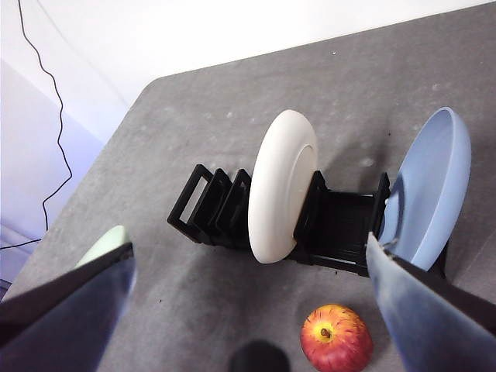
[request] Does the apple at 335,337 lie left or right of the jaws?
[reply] right
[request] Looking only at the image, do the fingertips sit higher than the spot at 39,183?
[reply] no
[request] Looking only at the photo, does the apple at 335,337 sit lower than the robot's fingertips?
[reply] yes
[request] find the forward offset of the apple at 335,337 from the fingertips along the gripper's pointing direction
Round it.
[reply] 17 centimetres
